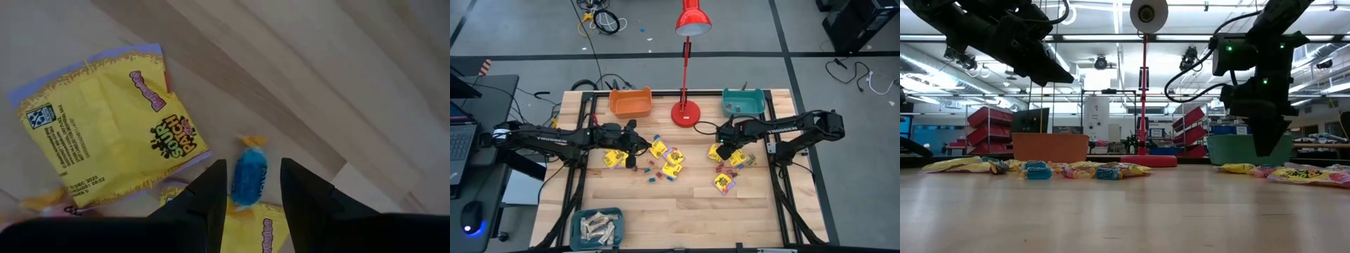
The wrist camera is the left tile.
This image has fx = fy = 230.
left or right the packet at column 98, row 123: Left.
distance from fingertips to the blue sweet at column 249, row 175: 2.4 centimetres.
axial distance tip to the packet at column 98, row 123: 1.3 centimetres.
